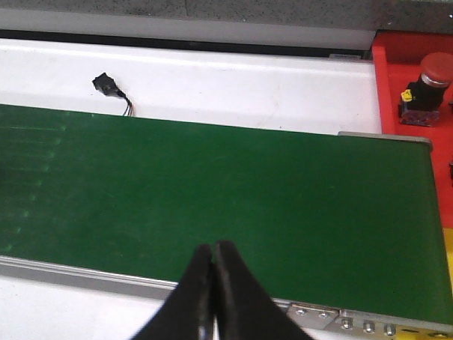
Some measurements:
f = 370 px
sideways move needed to align with the red tray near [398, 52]? Use a full sentence.
In the left-right direction, the red tray is displaced from the claw by 0.221 meters right.
In end-effector terms, how much left/right and up/down until the tool tip points at the red-capped button? Use a full sentence.
The planar move that aligns the end effector with the red-capped button is 0.213 meters right and 0.043 meters up.
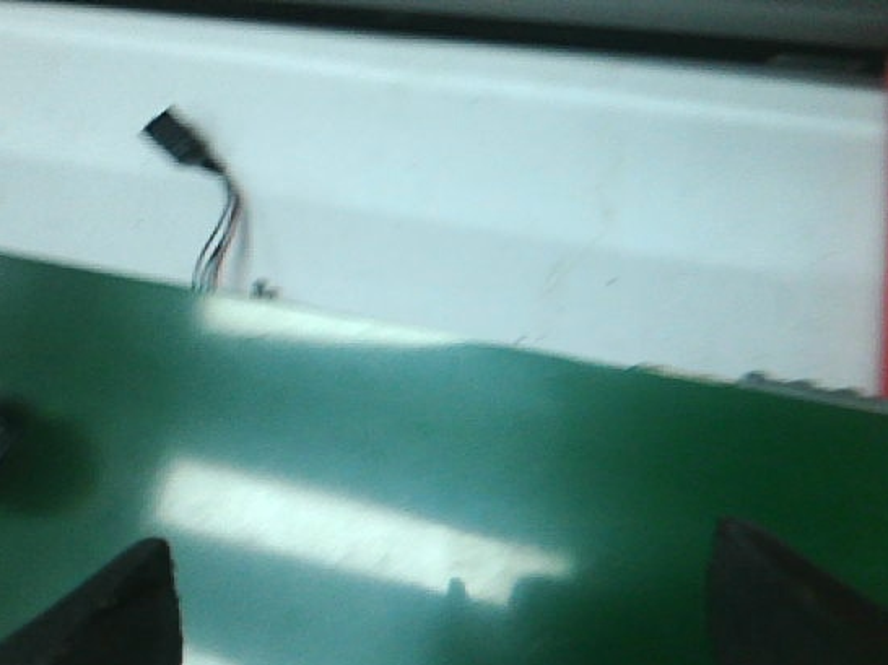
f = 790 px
sideways move needed to align with the small black connector near [166, 129]? Use a full sentence.
In the left-right direction, the small black connector near [166, 129] is displaced from the claw by 0.128 meters left.
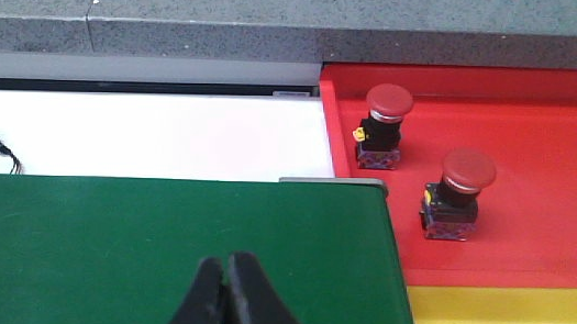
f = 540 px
sideways move needed to align with the red-capped button near [468, 168]? Use a full sentence.
In the left-right direction, the red-capped button near [468, 168] is displaced from the claw by 0.178 meters right.
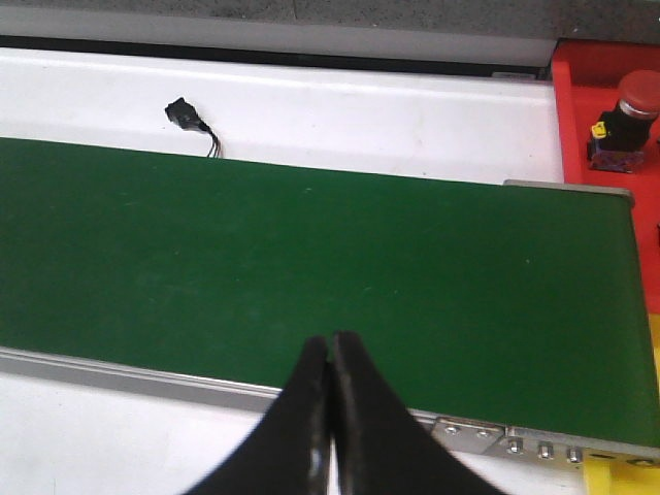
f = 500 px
sideways move needed to align with the red-capped button? Use a full sentence.
In the left-right direction, the red-capped button is displaced from the claw by 0.215 meters right.
